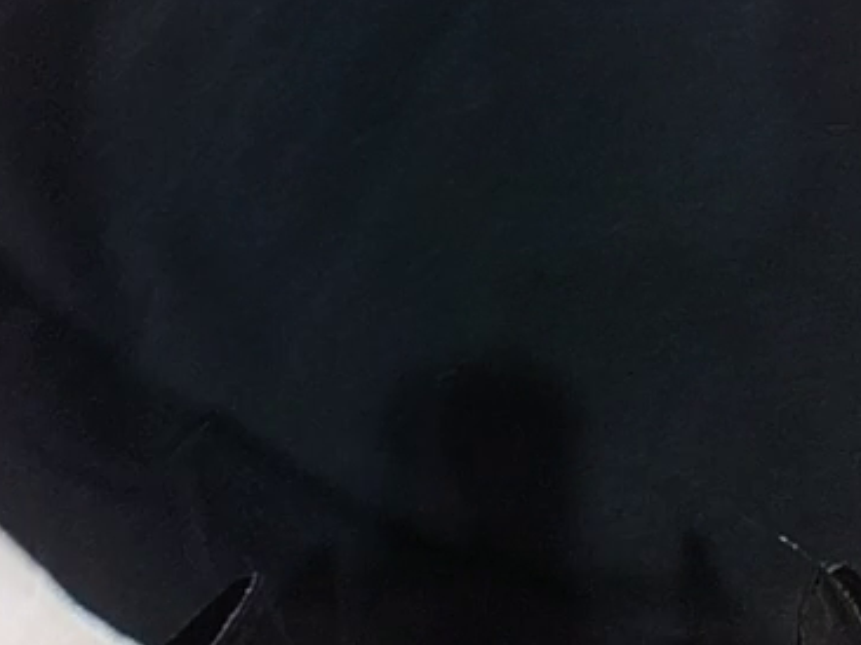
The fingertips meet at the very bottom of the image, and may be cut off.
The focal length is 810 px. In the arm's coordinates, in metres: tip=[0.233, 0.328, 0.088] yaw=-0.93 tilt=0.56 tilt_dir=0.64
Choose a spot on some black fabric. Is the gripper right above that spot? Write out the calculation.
Black fabric: at (469, 142)
Where the gripper would land: (541, 507)
Offset right in the image ≈ -0.013 m
Offset up in the image ≈ 0.076 m
Image right, in the arm's axes = (cos(yaw), sin(yaw)) = (cos(-0.93), sin(-0.93)) = (0.598, -0.802)
Image up, in the arm's axes = (-sin(yaw), cos(yaw)) = (0.802, 0.598)
Move = offset right * image right + offset up * image up = -0.013 * (0.598, -0.802) + 0.076 * (0.802, 0.598) = (0.053, 0.056) m
Goal = tip + move = (0.233, 0.328) + (0.053, 0.056) = (0.286, 0.384) m
Distance to move = sqrt(0.053^2 + 0.056^2) = 0.077 m
Lined up (within 0.02 m)? 0.077 >= 0.02, so no
